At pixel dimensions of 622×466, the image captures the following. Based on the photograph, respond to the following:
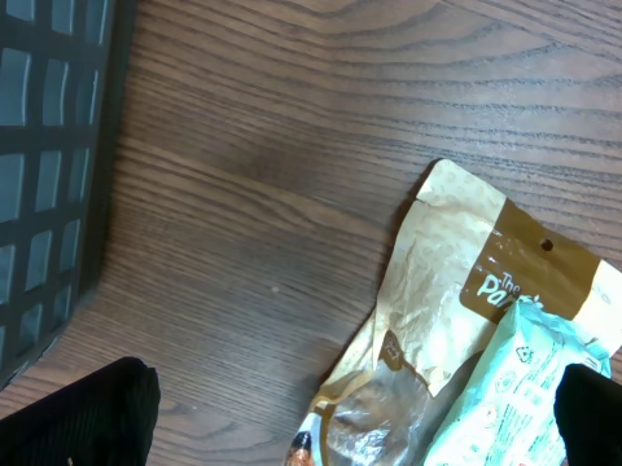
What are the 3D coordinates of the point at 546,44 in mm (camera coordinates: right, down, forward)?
(124, -100, 210)

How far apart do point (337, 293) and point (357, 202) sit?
0.057 m

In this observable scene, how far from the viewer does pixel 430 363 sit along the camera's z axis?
215 millimetres

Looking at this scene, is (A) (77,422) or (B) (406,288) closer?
(A) (77,422)

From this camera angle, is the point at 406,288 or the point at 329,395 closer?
the point at 406,288

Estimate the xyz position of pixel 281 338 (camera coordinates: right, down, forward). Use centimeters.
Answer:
(-1.8, 6.7, 26.9)

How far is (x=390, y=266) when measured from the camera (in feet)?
0.762

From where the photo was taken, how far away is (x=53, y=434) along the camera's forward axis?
0.071m

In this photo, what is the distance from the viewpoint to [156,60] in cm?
24.3

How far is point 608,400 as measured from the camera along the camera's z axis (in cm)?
7.2

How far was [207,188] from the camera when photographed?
10.03 inches

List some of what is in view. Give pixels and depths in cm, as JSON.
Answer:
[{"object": "brown bag", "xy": [454, 278], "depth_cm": 21.1}]

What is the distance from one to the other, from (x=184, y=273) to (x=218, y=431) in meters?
0.113

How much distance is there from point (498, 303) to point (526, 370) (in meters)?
0.036

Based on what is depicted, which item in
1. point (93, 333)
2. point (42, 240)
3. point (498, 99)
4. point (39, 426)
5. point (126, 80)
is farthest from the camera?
point (93, 333)

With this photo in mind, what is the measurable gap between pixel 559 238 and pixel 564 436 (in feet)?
0.550

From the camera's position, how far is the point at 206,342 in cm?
27.8

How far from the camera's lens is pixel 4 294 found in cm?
17.9
